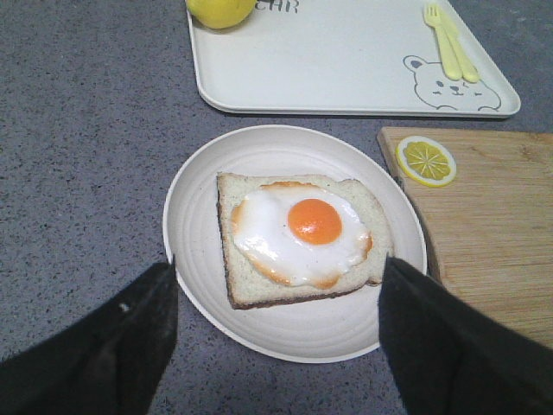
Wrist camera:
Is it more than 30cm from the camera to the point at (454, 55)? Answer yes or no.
yes
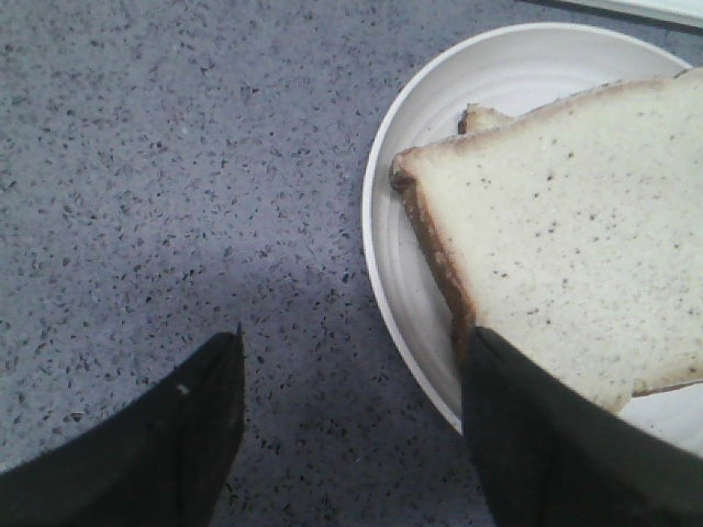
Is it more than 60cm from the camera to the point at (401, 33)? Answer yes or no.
no
